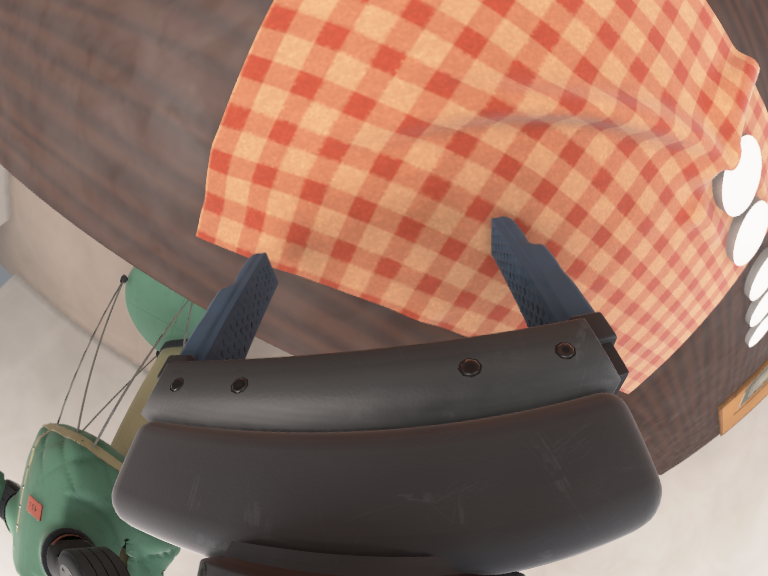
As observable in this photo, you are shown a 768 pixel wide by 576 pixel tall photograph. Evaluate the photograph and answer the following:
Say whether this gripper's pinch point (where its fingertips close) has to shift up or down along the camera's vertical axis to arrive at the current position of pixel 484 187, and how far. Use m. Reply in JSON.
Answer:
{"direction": "up", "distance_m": 0.035}

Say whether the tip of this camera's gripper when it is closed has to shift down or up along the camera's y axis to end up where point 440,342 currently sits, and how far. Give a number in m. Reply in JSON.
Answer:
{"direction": "down", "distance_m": 0.029}

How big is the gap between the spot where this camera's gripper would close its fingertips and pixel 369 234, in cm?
2.3

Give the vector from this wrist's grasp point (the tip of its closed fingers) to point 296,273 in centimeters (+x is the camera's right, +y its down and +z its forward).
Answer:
(-5.0, 0.9, 3.4)

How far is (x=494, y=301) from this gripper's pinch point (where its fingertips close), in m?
0.092

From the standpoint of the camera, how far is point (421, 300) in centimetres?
19.7

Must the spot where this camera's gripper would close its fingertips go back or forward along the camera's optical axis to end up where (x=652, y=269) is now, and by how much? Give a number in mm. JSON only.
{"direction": "forward", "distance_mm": 27}

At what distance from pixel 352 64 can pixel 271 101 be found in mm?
43

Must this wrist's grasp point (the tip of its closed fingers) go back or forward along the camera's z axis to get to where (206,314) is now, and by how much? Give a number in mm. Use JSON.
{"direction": "back", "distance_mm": 37}

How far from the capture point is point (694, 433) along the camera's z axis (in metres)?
0.442

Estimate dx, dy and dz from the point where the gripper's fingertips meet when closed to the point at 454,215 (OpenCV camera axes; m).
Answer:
(0.041, -0.021, 0.012)

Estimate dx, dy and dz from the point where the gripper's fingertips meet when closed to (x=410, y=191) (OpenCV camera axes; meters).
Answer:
(0.017, -0.032, 0.005)

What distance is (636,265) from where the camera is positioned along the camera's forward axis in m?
0.178

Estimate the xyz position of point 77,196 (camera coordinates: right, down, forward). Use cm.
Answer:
(-22.7, -6.8, 14.8)

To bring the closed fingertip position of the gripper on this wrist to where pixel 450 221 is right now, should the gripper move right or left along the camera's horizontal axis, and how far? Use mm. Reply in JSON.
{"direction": "right", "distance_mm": 39}

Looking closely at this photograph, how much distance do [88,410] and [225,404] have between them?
199.0cm

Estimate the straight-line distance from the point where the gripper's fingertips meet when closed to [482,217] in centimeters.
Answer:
6.1

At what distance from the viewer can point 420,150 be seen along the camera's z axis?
14.3cm

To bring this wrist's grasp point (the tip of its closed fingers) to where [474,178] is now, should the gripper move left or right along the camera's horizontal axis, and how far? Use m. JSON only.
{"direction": "right", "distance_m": 0.049}

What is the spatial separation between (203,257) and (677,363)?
0.487 metres
